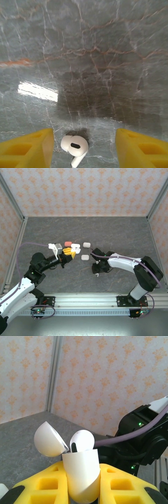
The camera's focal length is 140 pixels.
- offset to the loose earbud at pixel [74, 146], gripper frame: left 0.7cm / down 1.7cm / forward 0.4cm
